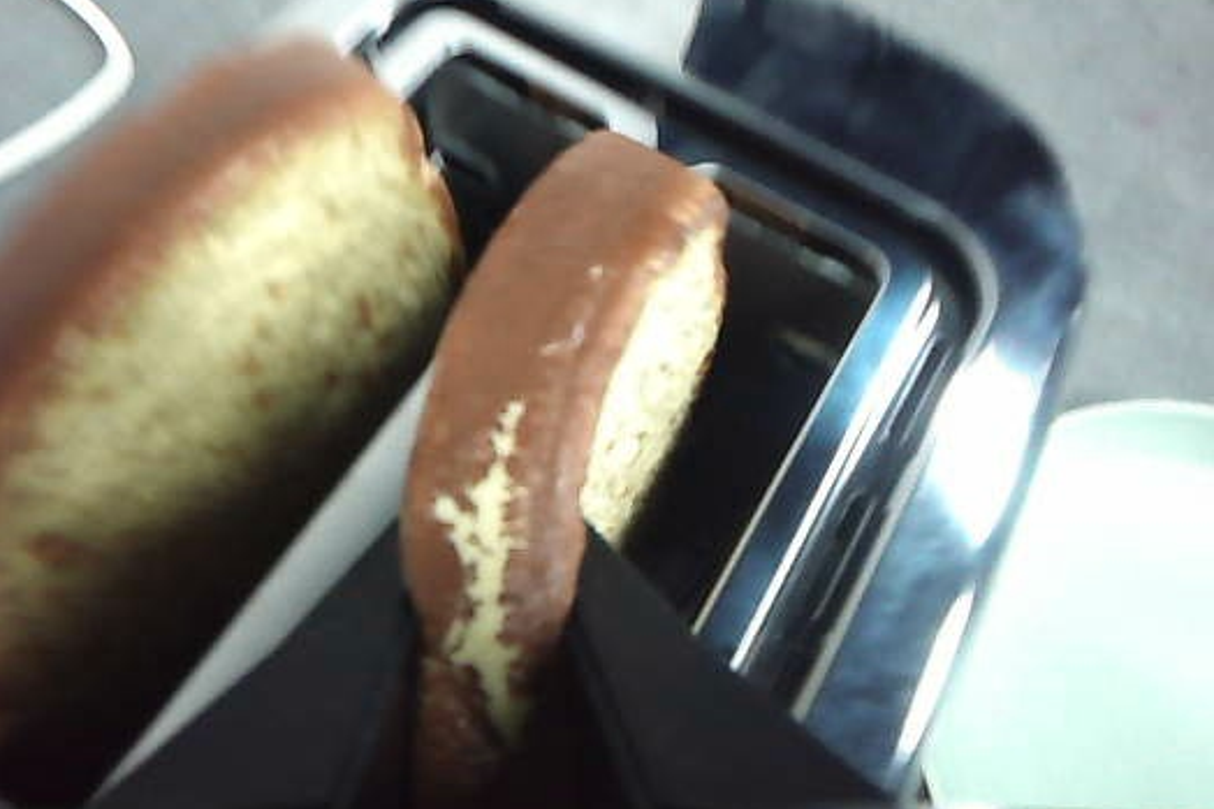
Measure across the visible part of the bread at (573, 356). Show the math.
Physical size ≈ 5.3 cm
Endpoints: (419, 698), (664, 155)
Size in the image = √((664 - 419)² + (698 - 155)²) = 596 px
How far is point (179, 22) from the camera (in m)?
0.463
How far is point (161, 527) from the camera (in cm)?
15.2
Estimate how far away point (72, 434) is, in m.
0.126
